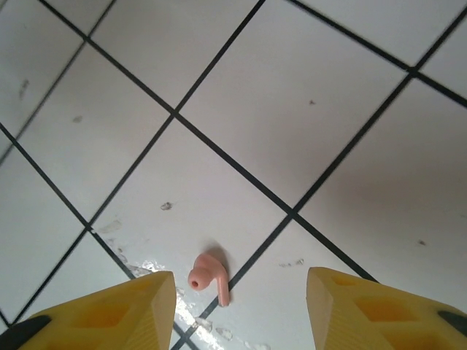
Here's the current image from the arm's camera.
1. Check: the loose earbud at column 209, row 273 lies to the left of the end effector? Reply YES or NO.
YES.
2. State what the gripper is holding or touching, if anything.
The gripper isn't holding anything; its fingers are open.
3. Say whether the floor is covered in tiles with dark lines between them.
Yes, it is.
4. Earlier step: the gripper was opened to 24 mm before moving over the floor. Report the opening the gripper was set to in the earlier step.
The gripper was opened to 24 mm.
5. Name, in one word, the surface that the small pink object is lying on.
Tiles
